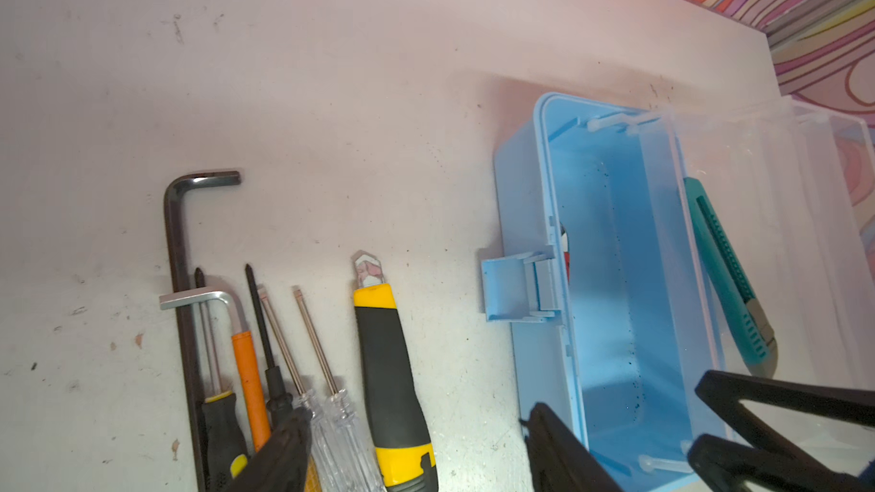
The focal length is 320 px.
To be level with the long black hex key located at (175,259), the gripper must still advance 11 cm.
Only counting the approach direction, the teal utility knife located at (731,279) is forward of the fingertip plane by 15 cm.
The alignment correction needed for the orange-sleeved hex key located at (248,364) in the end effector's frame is 10 cm to the left and 7 cm down.
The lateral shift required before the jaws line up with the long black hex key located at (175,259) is 15 cm to the left.
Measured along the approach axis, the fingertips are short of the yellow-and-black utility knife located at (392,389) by 9 cm.
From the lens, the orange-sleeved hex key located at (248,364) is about 20 cm away.
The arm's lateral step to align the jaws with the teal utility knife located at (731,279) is 25 cm to the right.
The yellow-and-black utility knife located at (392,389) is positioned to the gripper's left.
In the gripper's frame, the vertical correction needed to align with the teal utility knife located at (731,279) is 5 cm down.
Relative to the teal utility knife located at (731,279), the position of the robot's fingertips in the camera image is lower.
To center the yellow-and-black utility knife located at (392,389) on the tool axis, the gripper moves 2 cm to the left and 10 cm down.
